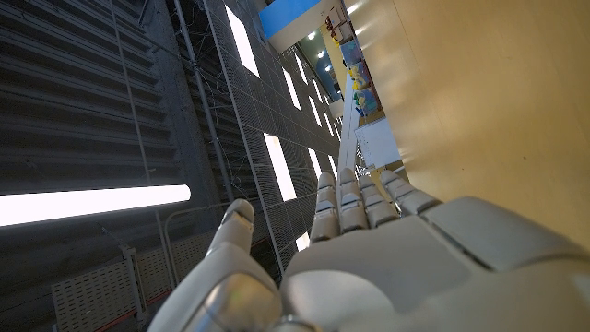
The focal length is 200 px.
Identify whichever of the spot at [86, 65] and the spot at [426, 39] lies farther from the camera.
spot at [86, 65]

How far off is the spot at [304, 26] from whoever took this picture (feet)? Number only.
17.8

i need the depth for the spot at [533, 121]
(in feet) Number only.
0.7

